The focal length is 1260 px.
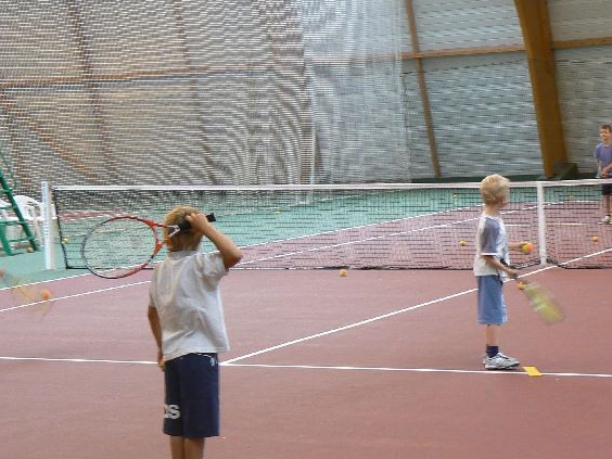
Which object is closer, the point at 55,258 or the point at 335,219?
the point at 55,258

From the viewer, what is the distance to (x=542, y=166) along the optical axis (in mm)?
26746

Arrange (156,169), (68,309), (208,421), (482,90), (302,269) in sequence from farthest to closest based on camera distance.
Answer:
(482,90), (156,169), (302,269), (68,309), (208,421)

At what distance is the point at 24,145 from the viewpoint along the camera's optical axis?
1965 centimetres

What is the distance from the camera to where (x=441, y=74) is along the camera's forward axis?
27320 mm

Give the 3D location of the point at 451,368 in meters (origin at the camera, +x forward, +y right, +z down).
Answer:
(8.07, 0.93, 0.89)

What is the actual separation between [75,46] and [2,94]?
4.99ft

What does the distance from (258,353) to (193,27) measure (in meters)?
13.4

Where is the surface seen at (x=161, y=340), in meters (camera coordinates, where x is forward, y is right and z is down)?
(5.54, -0.64, 0.49)

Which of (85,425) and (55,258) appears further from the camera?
(55,258)

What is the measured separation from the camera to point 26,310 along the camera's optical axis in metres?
12.0

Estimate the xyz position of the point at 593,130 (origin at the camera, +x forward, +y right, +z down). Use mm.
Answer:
(26227, 5968, -2053)

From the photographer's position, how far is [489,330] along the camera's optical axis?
806 cm

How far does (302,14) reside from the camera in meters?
23.5

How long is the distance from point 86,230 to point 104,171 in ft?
3.66

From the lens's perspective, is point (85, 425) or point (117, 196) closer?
point (85, 425)

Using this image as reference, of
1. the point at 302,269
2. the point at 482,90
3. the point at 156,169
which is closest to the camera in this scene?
the point at 302,269

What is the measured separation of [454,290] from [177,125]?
10.4 metres

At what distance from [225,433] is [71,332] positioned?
4186 mm

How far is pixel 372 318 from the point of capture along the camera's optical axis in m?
10.5

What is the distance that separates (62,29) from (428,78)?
32.7 feet

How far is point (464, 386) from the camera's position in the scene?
7.48m

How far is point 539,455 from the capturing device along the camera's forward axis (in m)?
5.79
